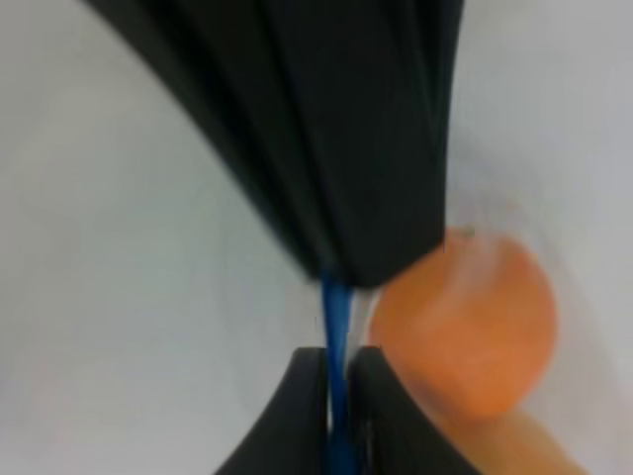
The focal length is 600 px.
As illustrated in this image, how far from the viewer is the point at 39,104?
23.6 centimetres

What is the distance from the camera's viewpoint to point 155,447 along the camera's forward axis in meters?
0.26

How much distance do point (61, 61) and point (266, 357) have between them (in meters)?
0.15

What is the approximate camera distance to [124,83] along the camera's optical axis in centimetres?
24.6

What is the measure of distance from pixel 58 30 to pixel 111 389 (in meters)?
0.14

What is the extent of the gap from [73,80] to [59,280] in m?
0.08

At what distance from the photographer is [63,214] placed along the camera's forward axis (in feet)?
0.79

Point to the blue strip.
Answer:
(334, 308)

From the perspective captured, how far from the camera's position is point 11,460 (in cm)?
23.4

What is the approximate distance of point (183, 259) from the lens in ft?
0.84

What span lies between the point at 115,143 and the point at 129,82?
26 mm

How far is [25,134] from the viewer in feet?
0.77

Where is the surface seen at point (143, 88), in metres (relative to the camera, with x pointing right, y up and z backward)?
(-0.071, 0.061, -0.248)

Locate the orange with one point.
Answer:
(466, 327)

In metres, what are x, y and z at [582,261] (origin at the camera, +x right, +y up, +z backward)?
(0.131, -0.012, -0.302)

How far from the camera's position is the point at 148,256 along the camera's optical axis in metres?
0.25
